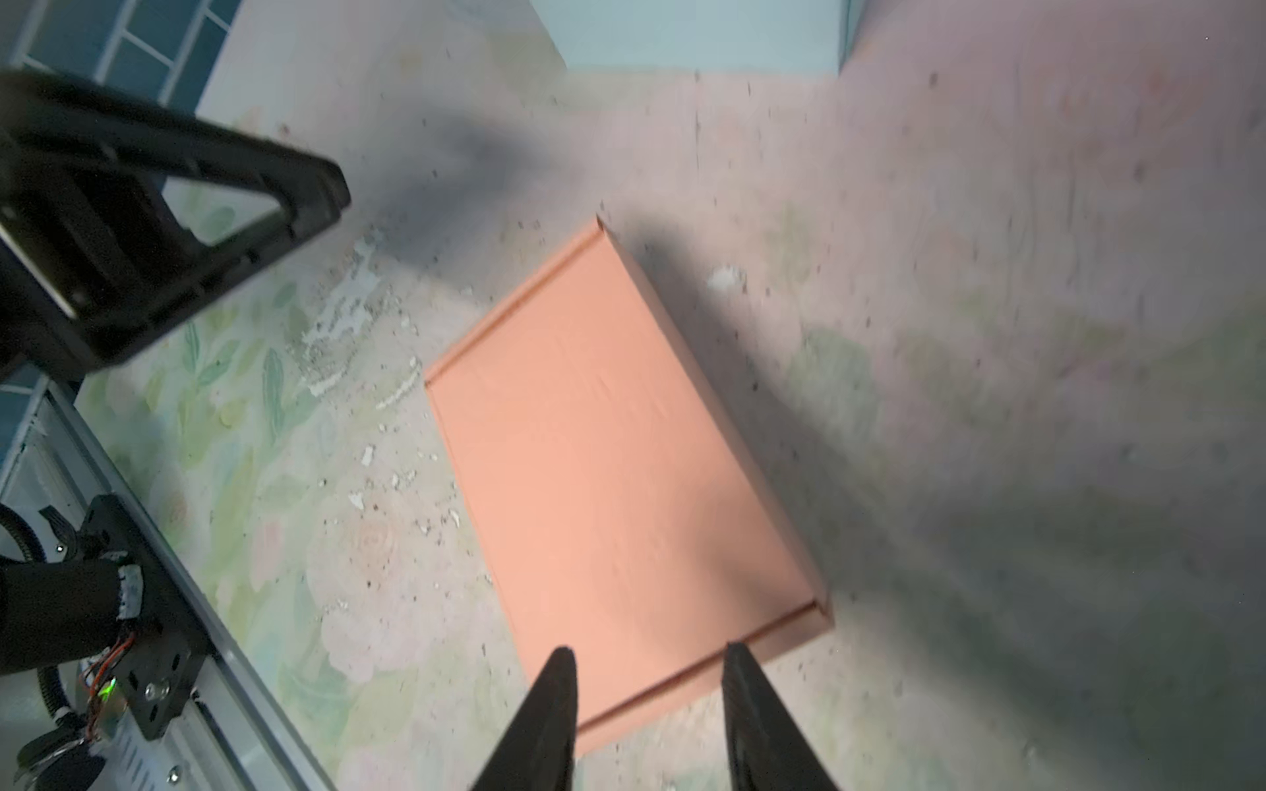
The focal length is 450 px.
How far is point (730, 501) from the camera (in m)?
0.140
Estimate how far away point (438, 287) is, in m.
0.265
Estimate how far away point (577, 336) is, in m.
0.170
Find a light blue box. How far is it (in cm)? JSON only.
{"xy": [793, 37], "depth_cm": 18.4}
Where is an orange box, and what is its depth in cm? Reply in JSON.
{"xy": [648, 558], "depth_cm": 14.7}
